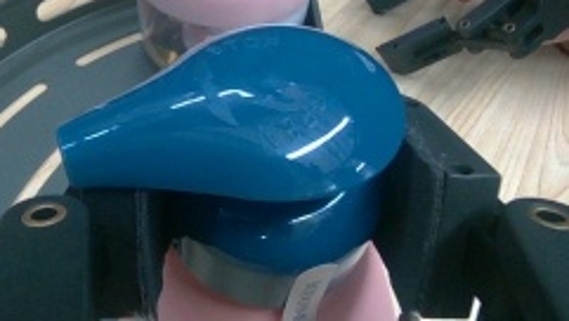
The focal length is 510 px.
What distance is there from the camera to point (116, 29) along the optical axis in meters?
0.29

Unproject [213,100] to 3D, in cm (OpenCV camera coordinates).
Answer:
(-1.1, -0.9, 7.7)

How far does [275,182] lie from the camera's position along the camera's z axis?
7.7 cm

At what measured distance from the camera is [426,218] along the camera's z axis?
82 mm

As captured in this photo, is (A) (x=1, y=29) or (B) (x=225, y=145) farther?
(A) (x=1, y=29)

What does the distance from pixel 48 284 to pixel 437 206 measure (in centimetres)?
5.5

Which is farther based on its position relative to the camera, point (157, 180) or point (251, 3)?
point (251, 3)

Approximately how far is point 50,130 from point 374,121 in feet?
0.70

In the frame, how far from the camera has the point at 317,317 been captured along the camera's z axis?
9.2cm

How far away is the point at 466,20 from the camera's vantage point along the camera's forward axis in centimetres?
26.6

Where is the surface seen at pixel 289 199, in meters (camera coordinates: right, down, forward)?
(0.000, 0.006, 0.077)

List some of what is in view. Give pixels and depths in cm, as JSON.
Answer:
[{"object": "blue pump cap", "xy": [251, 123], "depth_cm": 7.7}]

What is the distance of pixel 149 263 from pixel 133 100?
2.6 cm

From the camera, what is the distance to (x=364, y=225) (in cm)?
9.1

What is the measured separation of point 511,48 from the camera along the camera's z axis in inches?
10.21

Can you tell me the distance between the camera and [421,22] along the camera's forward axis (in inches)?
13.17
